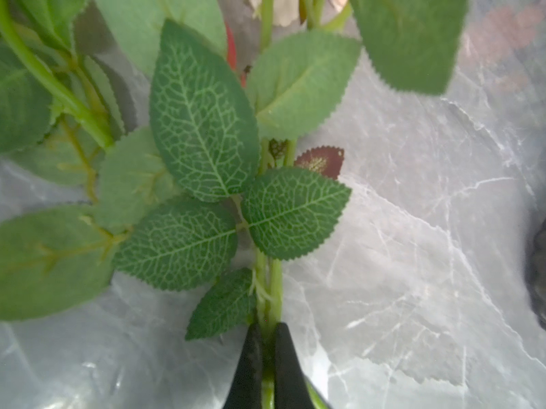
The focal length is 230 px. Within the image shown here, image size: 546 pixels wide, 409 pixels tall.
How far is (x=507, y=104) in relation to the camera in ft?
0.55

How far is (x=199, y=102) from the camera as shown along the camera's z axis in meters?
0.07

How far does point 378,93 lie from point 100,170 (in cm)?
13.8

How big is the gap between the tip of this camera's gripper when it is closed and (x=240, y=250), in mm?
36

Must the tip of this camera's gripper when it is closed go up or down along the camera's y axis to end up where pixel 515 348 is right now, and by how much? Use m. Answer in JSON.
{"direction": "down", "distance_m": 0.040}

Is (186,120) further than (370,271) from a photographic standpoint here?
No

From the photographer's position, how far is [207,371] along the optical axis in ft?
0.30

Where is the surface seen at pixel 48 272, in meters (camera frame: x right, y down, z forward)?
(-0.072, 0.021, 0.073)

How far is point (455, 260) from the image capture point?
0.14 meters

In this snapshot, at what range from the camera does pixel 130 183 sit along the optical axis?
0.259 ft

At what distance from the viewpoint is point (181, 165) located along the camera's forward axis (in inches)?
2.92

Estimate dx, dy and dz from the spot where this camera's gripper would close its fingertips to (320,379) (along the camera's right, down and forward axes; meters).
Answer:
(0.023, 0.027, 0.012)

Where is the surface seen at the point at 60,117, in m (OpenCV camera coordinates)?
(-0.070, -0.027, 0.075)

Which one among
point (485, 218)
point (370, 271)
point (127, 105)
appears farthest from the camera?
point (485, 218)

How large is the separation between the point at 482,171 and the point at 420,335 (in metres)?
0.11

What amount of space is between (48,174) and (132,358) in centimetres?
6.7

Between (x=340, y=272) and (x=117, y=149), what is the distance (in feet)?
0.35

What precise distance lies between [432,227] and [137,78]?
16.7 centimetres

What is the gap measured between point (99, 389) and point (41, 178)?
71mm

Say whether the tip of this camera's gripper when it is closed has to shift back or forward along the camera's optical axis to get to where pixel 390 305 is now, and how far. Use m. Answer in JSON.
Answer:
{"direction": "forward", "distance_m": 0.028}

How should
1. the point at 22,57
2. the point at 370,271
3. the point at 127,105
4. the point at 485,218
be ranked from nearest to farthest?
the point at 22,57, the point at 127,105, the point at 370,271, the point at 485,218

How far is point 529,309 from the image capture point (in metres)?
0.16

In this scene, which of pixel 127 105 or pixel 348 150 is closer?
pixel 127 105

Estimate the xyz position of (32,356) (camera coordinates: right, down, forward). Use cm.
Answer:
(-7.9, 4.7, 7.4)

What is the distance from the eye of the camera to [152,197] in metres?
0.08

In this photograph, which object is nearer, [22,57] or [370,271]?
[22,57]

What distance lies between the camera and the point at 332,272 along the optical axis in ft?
0.37
